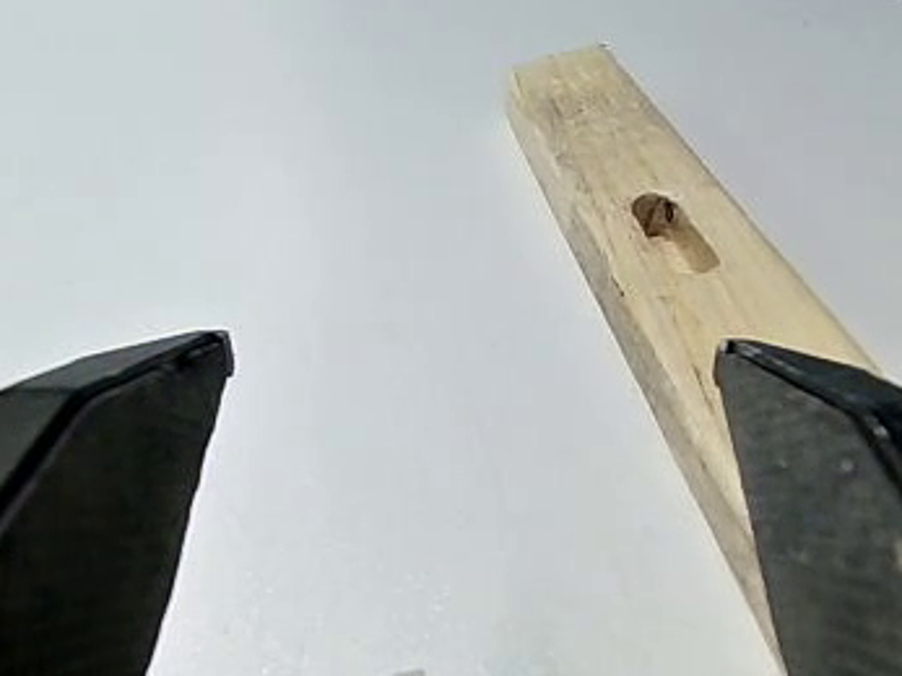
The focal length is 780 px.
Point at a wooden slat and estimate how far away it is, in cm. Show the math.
Position in the image: (679, 266)
Opposite edges: (630, 360), (800, 276)
Size in pixels = √((800 − 630)² + (360 − 276)²) = 190 px
Actual size ≈ 4.0 cm
Depth = focal length × actual size / size in pixels = 780 × 4.0 / 190 = 16.4 cm
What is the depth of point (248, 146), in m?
0.260
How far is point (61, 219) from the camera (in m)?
0.230
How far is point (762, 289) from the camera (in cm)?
16.5
